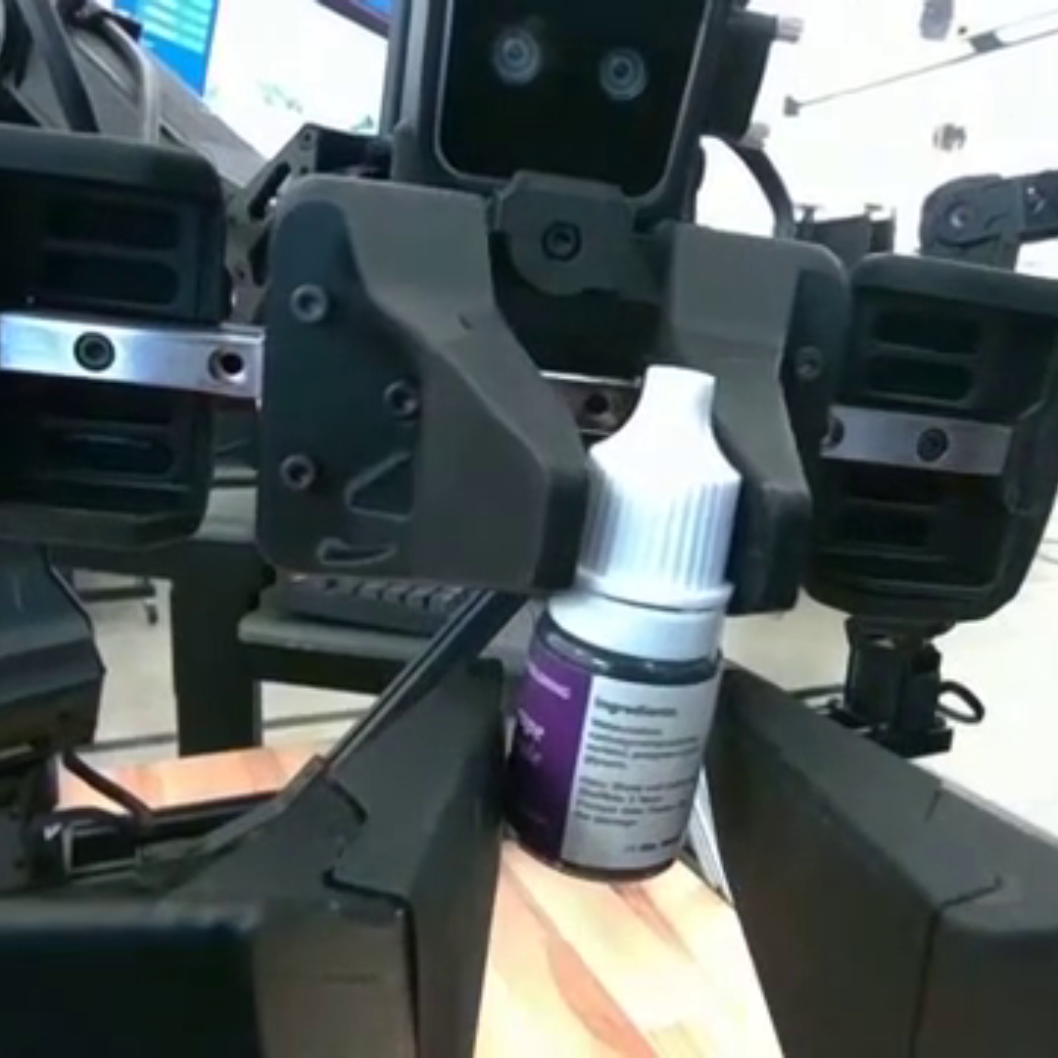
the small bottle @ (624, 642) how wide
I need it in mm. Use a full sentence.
The breadth of the small bottle @ (624, 642) is about 16 millimeters.

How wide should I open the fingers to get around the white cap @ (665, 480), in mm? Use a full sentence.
The real width of the white cap @ (665, 480) is roughly 13 millimeters.

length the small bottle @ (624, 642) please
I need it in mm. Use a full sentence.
In real life, the small bottle @ (624, 642) is about 47 millimeters long.

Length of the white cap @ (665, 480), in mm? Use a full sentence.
The longest measurement of the white cap @ (665, 480) is around 22 millimeters.

